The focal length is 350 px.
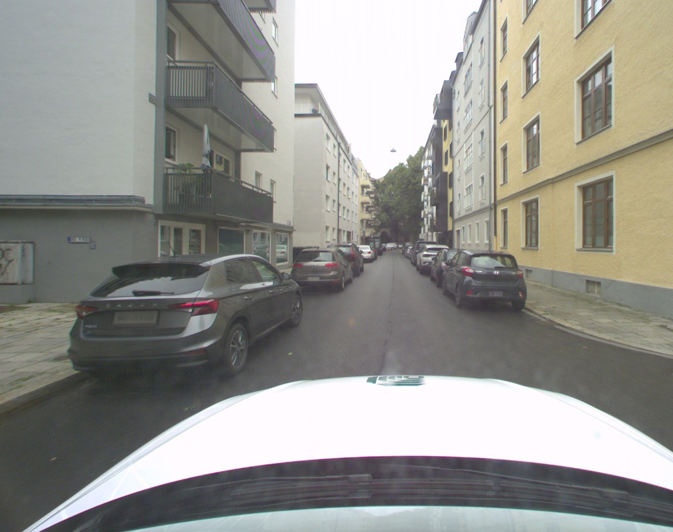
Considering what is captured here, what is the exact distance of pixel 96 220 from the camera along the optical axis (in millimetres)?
9253

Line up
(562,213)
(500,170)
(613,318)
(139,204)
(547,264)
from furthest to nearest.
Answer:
(500,170) > (547,264) > (562,213) > (139,204) > (613,318)

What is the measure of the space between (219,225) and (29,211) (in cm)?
476

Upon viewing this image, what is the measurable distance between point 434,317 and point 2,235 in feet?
33.8

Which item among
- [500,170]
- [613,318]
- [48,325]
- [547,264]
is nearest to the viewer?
[613,318]

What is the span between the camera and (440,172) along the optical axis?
34766mm

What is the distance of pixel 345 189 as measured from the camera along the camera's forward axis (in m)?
43.5

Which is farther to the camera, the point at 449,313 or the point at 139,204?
the point at 139,204

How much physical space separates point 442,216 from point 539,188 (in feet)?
74.9

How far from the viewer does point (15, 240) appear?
31.5ft

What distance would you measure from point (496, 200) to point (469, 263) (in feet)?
38.8

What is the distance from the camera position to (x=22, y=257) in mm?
9270

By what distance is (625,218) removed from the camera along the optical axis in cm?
775

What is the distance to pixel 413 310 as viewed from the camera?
8.12 metres

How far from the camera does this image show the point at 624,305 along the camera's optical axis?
7803 millimetres

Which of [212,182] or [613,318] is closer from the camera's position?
[613,318]

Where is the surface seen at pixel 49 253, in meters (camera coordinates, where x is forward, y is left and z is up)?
(9.49, 6.63, 0.33)

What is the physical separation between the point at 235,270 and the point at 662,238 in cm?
852

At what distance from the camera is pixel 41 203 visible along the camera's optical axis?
9455mm

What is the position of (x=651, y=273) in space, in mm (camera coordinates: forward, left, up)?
(6973, -7091, -206)

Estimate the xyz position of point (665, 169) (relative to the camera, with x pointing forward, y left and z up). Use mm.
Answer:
(6394, -6997, 1994)

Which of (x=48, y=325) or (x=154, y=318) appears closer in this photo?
(x=154, y=318)

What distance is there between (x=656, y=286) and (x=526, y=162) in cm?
909
